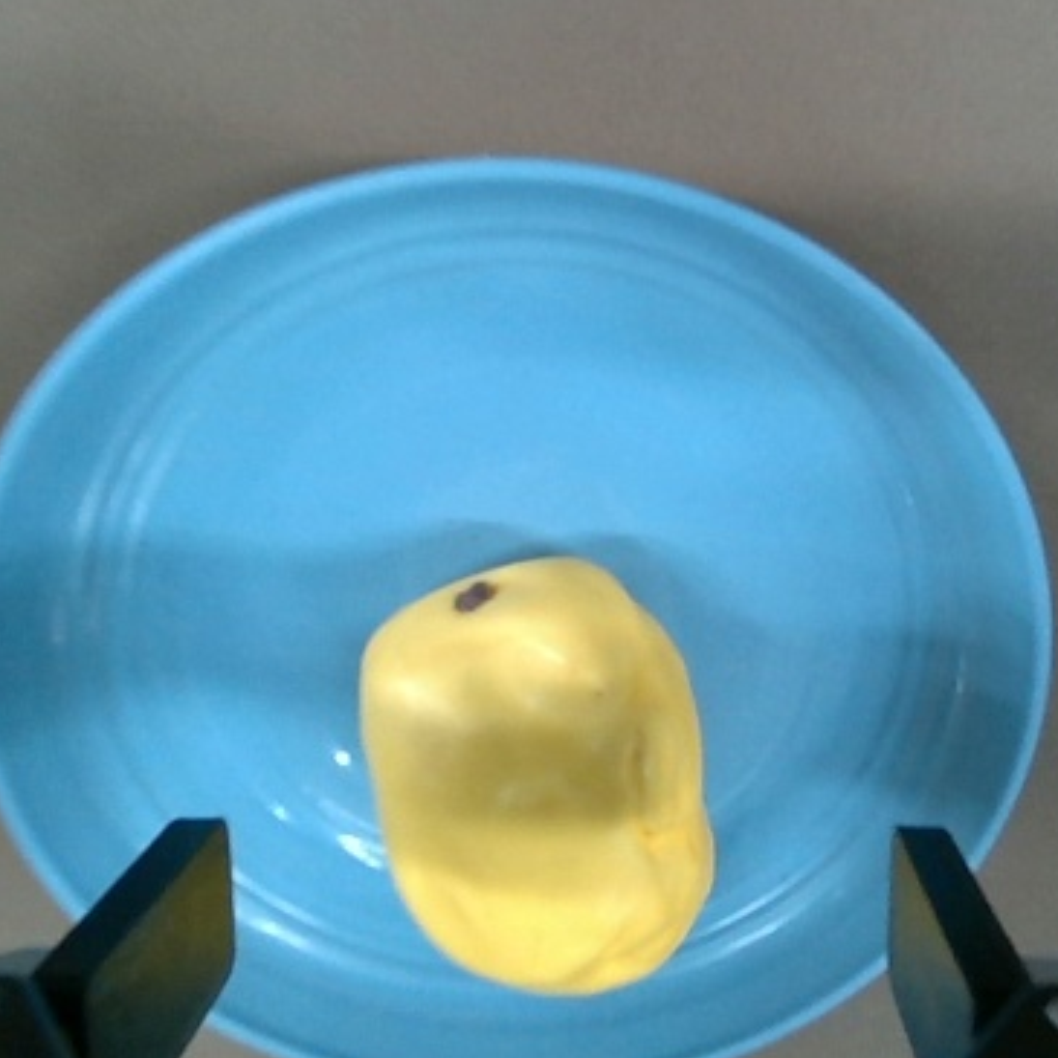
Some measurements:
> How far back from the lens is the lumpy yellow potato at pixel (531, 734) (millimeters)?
183
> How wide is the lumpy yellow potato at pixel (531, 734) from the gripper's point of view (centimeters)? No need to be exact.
6
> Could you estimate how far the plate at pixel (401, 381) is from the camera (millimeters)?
199
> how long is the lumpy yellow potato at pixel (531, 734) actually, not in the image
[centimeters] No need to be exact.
8
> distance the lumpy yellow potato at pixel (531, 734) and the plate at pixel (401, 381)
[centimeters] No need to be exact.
7
